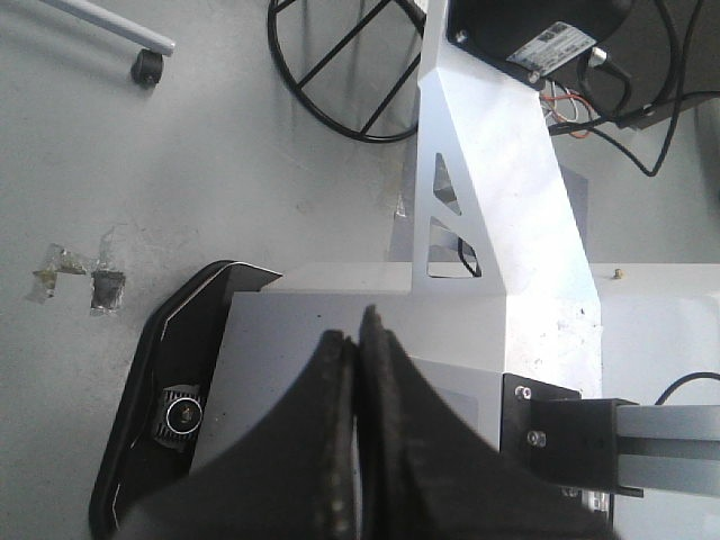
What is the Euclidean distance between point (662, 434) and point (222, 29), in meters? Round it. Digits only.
1.18

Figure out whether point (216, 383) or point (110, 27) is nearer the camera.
point (216, 383)

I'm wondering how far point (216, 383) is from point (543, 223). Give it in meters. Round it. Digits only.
0.54

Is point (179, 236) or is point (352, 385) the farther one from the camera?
point (179, 236)

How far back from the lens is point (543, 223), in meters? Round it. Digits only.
0.48

